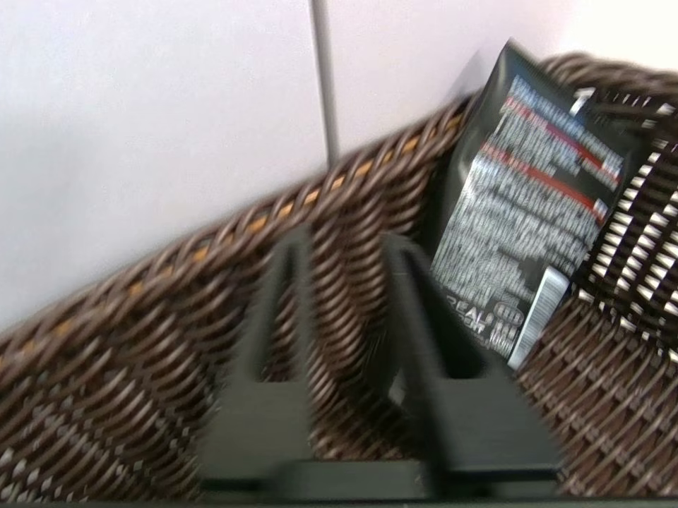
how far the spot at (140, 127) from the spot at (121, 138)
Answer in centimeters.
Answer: I'd say 0.6 cm.
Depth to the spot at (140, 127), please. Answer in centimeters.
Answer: Maybe 11.5 cm.
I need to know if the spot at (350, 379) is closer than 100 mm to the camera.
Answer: No.
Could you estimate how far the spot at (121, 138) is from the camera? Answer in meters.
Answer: Around 0.114 m.
